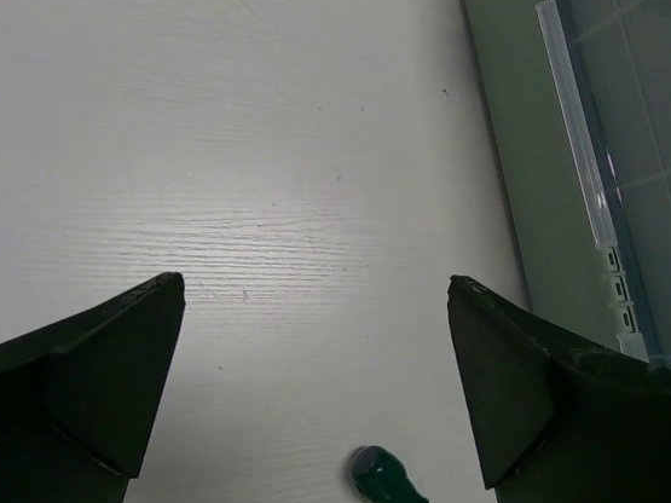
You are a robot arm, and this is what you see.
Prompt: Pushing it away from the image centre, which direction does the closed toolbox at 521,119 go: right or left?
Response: Right.

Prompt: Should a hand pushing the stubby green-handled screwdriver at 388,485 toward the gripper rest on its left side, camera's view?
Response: No.

